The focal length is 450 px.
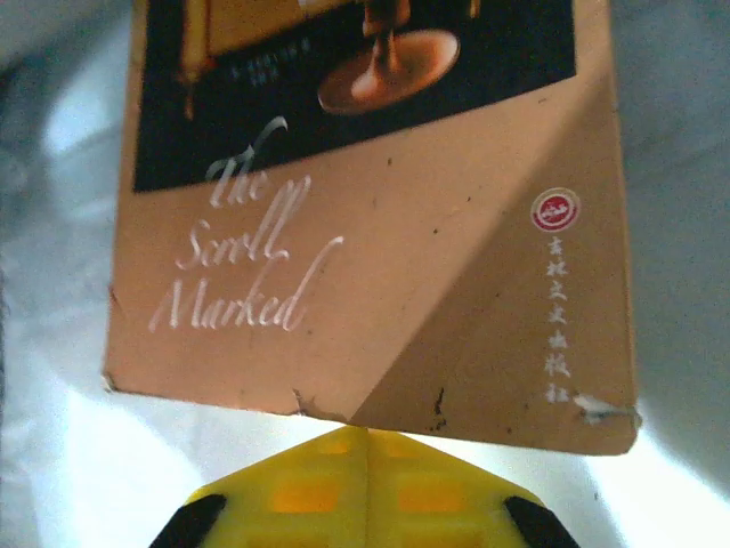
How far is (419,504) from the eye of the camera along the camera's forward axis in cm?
7.2

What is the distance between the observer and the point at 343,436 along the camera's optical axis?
8.4 centimetres

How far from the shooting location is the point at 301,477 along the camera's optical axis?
71mm

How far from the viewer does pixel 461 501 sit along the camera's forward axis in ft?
0.222

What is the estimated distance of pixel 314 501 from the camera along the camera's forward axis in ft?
0.238

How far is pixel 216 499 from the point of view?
63mm

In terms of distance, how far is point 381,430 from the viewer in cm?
8.8

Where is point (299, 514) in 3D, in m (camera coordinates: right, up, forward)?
(-0.009, -0.032, 0.061)

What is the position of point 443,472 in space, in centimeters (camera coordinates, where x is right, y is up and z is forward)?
(1.2, -3.1, 7.1)

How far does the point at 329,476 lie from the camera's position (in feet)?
0.233

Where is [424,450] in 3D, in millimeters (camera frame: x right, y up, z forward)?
(11, -30, 78)

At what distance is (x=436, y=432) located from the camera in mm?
84
